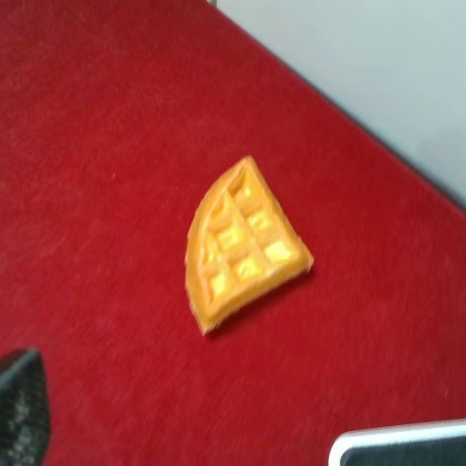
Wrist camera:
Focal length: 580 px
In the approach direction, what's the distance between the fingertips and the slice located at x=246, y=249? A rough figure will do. ~24 cm
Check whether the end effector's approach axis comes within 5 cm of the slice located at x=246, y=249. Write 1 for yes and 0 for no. 0
